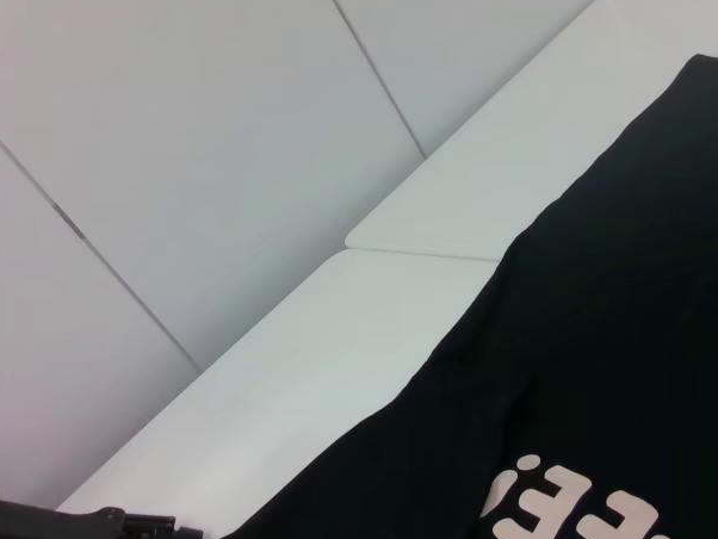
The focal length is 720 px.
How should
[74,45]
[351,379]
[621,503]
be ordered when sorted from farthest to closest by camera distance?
[74,45] → [351,379] → [621,503]

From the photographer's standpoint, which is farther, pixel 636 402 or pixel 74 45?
pixel 74 45

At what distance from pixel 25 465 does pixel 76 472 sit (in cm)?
5.2

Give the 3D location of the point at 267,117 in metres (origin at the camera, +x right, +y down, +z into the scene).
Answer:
(-0.105, -0.176, 0.839)

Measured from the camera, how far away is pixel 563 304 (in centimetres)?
51.6

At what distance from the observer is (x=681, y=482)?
35.2 cm

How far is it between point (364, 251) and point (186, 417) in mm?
258

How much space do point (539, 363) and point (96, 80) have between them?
0.54 m

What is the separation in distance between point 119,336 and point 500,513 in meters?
0.53

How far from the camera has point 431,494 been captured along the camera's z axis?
0.44 meters

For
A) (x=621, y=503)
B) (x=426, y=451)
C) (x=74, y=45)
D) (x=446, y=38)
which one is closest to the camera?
(x=621, y=503)

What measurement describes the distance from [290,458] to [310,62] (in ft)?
1.60

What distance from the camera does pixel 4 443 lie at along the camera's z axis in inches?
29.81

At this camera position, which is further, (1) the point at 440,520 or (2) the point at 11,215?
(2) the point at 11,215

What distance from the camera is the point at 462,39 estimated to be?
0.95m

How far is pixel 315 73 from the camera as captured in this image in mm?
858

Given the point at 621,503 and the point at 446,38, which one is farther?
the point at 446,38

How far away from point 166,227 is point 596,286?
48.7 centimetres

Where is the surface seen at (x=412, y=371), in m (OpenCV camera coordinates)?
(0.041, 0.079, 0.558)

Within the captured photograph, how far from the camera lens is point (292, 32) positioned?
0.84 meters

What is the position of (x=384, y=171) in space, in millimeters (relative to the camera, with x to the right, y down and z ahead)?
(33, -126, 924)

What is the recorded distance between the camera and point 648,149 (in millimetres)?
626

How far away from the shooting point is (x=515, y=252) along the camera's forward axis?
24.00 inches
